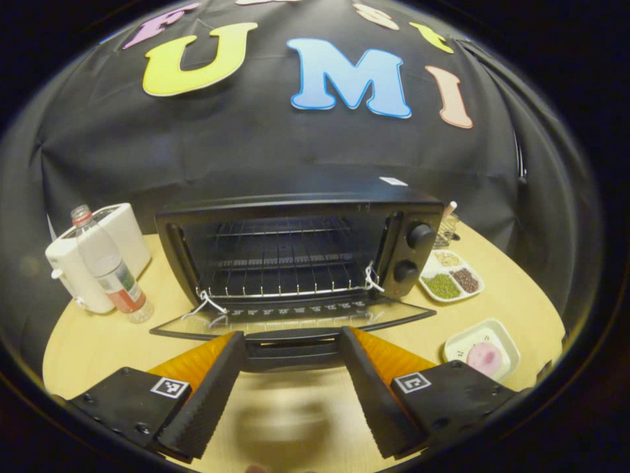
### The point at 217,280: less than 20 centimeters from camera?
Nope.

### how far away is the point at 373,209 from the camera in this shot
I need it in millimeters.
The point at 373,209 sits about 211 millimeters away.

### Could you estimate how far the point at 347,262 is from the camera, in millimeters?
Estimated at 364 millimeters.

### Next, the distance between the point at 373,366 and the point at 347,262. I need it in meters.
Best guess: 0.28 meters.

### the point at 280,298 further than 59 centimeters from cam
Nope.

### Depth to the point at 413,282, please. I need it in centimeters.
Roughly 28 centimeters.

